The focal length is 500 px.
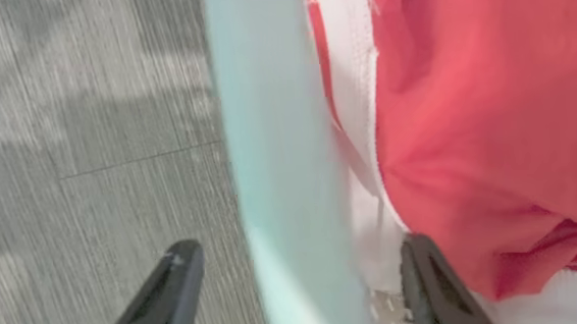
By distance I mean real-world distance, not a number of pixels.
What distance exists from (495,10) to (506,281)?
0.300 ft

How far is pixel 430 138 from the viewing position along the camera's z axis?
0.15 m

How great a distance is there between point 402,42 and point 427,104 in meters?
0.02

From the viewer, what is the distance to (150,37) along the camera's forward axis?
0.21 meters

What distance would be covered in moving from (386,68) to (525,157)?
54mm

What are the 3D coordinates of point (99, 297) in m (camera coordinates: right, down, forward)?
(-0.085, 0.061, 0.226)

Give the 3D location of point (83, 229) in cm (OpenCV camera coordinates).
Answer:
(-8.9, 3.0, 22.0)

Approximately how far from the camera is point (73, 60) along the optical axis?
0.21 m

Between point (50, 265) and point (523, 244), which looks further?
point (50, 265)

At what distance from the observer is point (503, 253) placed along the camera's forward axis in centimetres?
17.0

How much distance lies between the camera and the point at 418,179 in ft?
0.51

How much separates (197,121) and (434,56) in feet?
0.34

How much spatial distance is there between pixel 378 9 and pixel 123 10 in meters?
0.11

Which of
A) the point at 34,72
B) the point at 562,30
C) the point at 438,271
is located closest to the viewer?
the point at 438,271

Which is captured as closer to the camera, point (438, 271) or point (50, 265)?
point (438, 271)

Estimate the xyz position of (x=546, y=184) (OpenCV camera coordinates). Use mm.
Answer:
(84, 7, 158)

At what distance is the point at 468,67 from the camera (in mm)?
153

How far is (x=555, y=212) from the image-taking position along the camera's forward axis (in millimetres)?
163

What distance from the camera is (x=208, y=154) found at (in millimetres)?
218

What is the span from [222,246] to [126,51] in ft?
0.30

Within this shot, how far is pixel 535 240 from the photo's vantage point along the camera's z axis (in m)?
0.17

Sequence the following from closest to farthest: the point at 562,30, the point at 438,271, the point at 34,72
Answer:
the point at 438,271 → the point at 562,30 → the point at 34,72
